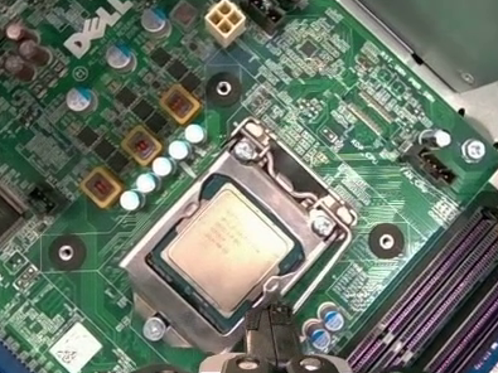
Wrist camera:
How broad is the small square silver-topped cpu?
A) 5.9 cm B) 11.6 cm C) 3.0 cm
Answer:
C)
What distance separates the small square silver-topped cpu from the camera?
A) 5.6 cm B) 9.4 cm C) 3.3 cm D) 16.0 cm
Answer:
D)
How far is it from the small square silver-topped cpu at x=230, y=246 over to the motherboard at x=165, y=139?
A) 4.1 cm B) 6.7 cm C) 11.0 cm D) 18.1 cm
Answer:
A)
